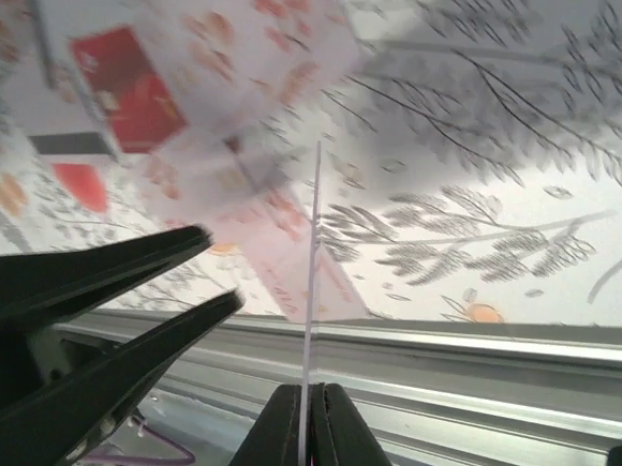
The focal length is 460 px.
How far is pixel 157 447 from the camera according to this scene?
0.547 m

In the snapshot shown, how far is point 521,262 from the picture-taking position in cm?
13.8

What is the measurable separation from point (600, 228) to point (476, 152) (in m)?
0.037

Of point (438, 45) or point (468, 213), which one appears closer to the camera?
point (438, 45)

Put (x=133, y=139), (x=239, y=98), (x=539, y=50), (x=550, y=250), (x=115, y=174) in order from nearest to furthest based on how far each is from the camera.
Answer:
(x=539, y=50), (x=550, y=250), (x=239, y=98), (x=133, y=139), (x=115, y=174)

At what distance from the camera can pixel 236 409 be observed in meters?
0.343

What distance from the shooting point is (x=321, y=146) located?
0.514 feet

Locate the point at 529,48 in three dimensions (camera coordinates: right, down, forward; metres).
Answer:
(0.050, -0.042, 0.105)

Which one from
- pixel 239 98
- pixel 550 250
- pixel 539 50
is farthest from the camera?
pixel 239 98

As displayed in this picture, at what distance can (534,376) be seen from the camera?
0.161 meters

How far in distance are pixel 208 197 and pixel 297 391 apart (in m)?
0.140

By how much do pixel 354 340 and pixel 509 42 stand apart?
0.144 metres

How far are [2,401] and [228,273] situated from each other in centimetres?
11.7

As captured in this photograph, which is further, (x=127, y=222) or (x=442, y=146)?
(x=127, y=222)

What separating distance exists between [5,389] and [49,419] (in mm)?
43

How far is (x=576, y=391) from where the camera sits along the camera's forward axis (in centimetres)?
15.4

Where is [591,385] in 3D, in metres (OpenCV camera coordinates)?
(0.091, 0.050, 0.149)

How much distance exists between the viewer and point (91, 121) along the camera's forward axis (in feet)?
0.756

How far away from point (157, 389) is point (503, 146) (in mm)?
409

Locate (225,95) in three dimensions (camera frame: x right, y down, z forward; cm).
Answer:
(-3.1, -5.0, 16.8)

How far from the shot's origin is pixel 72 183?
11.29 inches

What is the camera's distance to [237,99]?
166 millimetres

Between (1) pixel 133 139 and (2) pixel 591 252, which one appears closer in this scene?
(2) pixel 591 252
